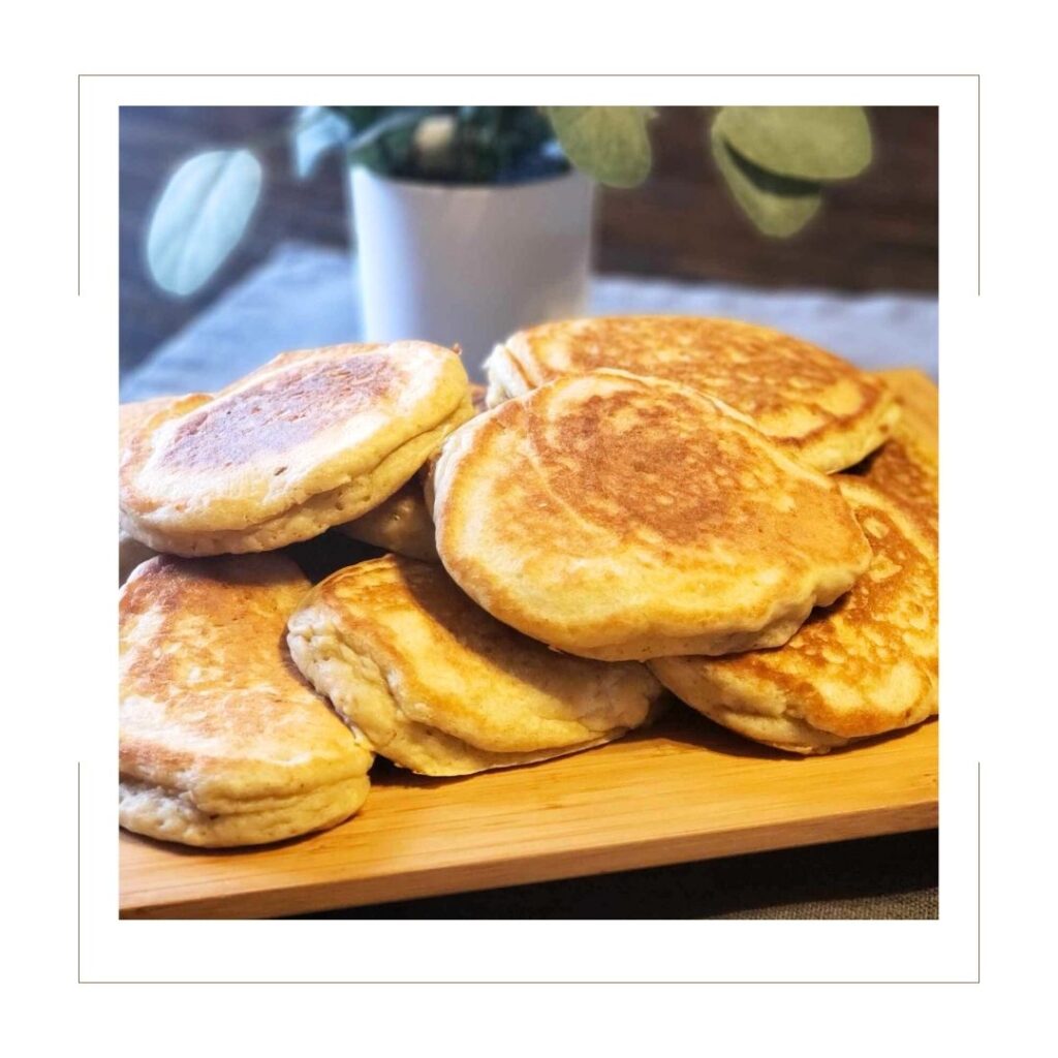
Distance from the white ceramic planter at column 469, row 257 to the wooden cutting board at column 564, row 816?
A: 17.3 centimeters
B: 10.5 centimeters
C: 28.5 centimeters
C

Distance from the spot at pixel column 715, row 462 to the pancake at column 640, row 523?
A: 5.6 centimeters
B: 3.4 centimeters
B

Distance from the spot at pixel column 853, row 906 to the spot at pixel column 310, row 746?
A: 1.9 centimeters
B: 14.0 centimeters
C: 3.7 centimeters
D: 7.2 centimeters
B

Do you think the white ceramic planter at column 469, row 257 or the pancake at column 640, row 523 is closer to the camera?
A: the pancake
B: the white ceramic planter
A

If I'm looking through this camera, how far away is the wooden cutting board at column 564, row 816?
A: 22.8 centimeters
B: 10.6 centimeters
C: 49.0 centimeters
C

